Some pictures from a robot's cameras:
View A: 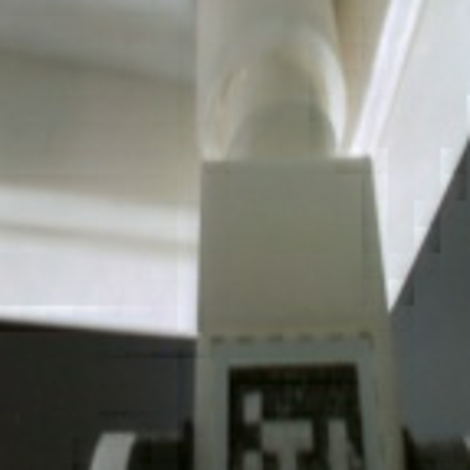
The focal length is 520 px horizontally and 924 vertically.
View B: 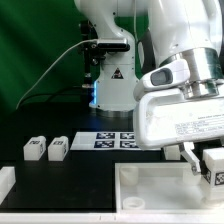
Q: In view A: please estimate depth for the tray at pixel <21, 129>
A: 127 mm
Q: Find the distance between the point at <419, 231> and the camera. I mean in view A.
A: 136 mm
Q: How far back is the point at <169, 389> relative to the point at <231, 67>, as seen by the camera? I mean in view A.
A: 124 mm
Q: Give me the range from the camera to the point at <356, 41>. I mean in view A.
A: 118 mm
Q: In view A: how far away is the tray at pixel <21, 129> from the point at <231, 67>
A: 59 mm
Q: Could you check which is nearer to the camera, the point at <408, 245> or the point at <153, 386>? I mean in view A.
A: the point at <408, 245>
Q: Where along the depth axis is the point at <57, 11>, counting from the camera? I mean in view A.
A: 130 mm
